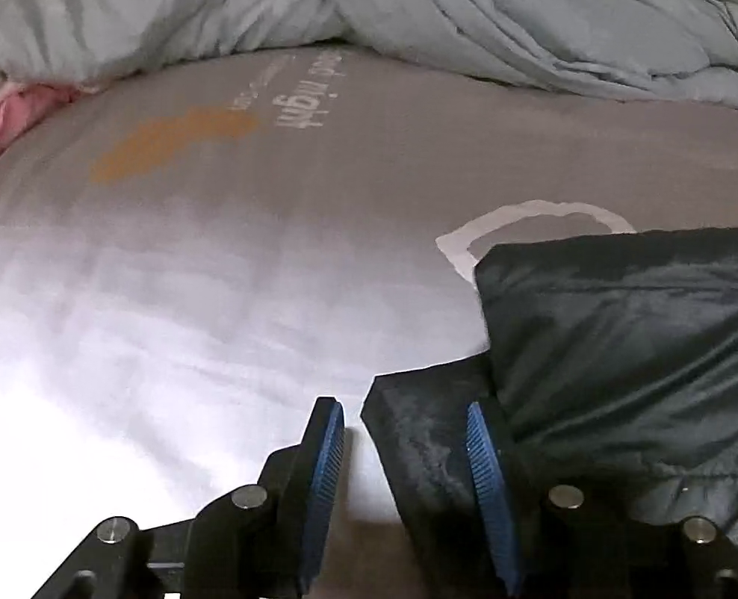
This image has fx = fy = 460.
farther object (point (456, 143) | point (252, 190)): point (456, 143)
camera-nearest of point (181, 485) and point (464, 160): point (181, 485)
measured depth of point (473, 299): 19.5cm
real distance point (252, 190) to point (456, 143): 14.5cm
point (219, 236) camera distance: 21.7cm
